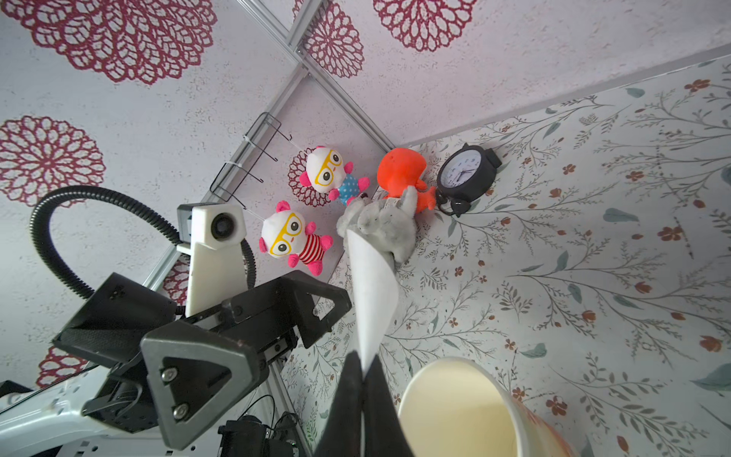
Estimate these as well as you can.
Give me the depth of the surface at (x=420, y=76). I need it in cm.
The depth is 61.4 centimetres.
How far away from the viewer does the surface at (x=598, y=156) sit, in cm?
Around 35.5 centimetres.
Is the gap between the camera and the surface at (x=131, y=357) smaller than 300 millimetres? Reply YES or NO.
YES
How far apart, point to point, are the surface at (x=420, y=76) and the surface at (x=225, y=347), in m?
I get 0.654 metres.
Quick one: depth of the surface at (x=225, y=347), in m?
The depth is 0.134 metres.
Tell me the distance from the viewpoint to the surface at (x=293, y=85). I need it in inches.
28.6 inches, roughly.
